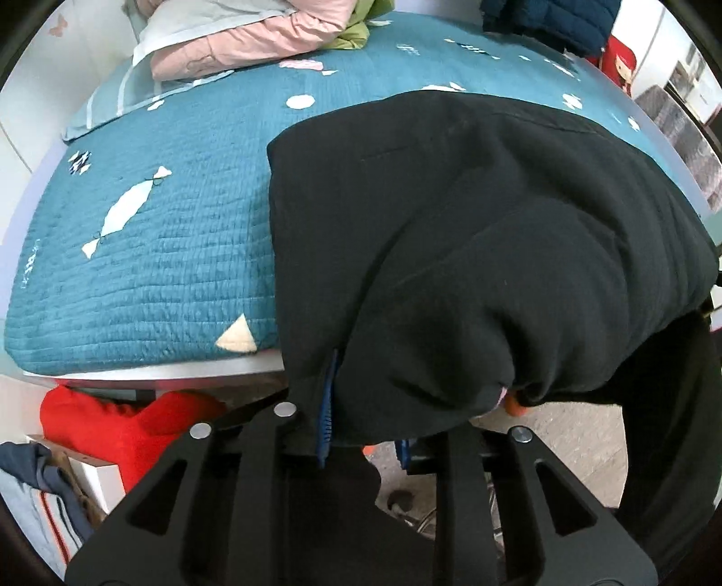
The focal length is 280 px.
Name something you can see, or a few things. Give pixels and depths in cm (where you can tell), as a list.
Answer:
- teal quilt (149, 266): 25.4 cm
- black garment (474, 253)

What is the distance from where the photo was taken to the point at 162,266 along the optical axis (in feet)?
0.84

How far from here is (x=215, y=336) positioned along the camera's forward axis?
0.24 meters

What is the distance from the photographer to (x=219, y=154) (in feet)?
1.14

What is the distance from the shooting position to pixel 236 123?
0.39m

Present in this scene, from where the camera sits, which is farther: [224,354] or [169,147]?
[169,147]

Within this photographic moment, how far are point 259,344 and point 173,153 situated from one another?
382 millimetres

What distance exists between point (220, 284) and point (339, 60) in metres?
0.62

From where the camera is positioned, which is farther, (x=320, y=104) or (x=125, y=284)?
(x=320, y=104)

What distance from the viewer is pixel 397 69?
19.51 inches

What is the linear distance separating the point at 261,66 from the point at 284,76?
12.4 cm

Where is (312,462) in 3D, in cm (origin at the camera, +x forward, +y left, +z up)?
(6.7, 1.4, -4.7)

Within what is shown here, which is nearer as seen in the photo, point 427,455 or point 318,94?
point 427,455

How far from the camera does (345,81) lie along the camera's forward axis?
450mm

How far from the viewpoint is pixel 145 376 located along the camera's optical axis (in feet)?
0.78

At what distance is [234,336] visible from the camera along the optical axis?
23.8 centimetres

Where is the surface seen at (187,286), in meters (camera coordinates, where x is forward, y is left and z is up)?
(0.248, 0.181, 0.008)

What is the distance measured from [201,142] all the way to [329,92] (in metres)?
0.25
